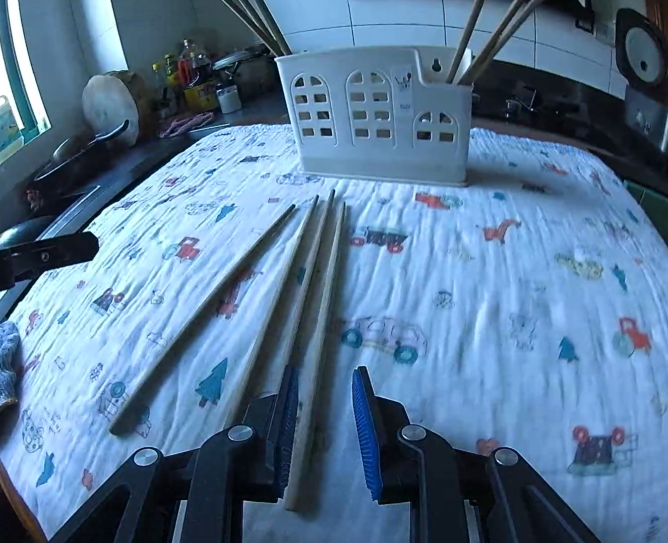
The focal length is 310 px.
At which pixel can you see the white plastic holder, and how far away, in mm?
[380, 121], 279 mm

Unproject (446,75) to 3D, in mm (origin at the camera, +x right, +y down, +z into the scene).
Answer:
(121, -211, 267)

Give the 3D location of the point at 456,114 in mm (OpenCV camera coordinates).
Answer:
(116, -151, 251)

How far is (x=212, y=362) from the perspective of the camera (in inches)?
6.86

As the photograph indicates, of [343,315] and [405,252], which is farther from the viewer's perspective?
[405,252]

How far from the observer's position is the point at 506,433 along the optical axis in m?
0.121

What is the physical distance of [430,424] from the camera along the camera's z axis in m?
0.132

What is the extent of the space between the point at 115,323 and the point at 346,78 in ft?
0.987

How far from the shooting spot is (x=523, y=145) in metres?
0.399

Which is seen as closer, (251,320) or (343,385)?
(343,385)

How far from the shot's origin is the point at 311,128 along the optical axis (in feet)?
1.027

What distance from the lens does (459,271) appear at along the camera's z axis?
0.673 ft

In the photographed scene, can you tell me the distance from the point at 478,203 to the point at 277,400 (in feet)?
0.858

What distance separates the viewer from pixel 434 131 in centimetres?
27.0

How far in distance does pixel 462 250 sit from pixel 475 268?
0.070ft

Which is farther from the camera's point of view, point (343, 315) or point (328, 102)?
point (328, 102)

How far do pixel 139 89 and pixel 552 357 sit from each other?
1052 mm

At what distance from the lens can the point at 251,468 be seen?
0.064 m
